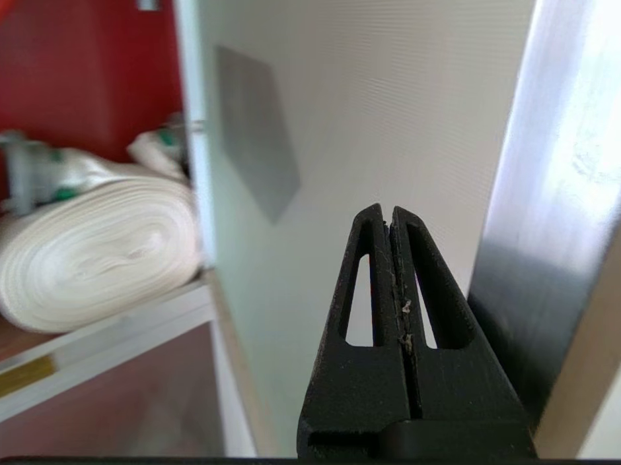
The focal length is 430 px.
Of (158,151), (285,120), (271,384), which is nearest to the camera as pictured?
(285,120)

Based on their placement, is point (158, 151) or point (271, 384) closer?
point (271, 384)

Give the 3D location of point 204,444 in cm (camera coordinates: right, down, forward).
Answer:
(-20.8, 42.2, 87.3)

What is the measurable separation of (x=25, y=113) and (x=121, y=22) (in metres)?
0.185

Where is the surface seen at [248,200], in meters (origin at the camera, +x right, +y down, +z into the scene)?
(-0.073, -0.038, 0.529)

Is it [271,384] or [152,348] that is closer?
[271,384]

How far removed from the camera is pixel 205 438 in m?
0.870

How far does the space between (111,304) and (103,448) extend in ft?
0.832

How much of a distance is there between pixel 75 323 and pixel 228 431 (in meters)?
0.430

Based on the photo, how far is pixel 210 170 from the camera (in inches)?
24.78

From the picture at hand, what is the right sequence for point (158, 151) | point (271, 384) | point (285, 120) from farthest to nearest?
1. point (158, 151)
2. point (271, 384)
3. point (285, 120)

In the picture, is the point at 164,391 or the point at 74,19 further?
the point at 164,391

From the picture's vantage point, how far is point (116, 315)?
2.144 ft

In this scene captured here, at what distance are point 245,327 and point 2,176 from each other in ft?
1.284

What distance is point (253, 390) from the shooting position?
2.066ft

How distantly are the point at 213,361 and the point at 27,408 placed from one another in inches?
11.37

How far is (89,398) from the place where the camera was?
657mm

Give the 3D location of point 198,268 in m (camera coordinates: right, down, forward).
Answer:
(-0.188, 0.062, 0.751)

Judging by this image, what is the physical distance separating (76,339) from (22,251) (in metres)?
0.135

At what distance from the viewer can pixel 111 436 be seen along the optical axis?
0.710 meters

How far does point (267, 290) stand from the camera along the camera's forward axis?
1.720 ft

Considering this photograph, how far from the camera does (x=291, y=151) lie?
1.330ft

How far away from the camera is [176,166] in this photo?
0.685 metres
